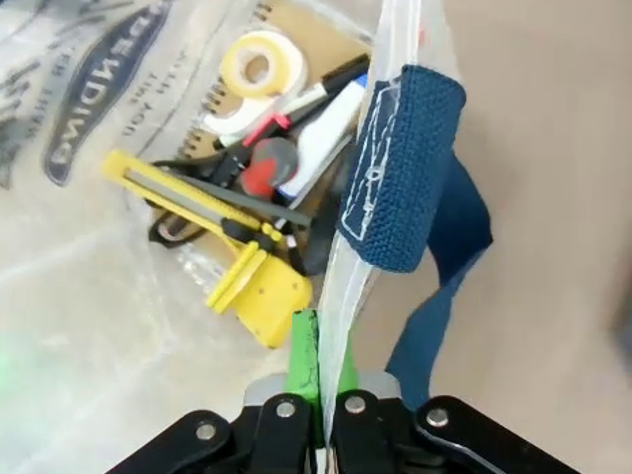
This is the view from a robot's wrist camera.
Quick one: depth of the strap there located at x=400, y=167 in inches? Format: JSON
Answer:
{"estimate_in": 3.8}
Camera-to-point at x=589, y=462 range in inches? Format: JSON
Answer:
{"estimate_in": 15.3}
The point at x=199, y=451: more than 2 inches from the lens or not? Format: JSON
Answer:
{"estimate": true}
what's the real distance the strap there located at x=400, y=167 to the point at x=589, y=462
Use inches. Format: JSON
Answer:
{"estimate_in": 17.7}
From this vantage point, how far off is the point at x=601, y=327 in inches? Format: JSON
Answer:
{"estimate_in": 14.4}
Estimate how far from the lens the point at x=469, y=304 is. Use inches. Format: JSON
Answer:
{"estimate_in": 15.0}
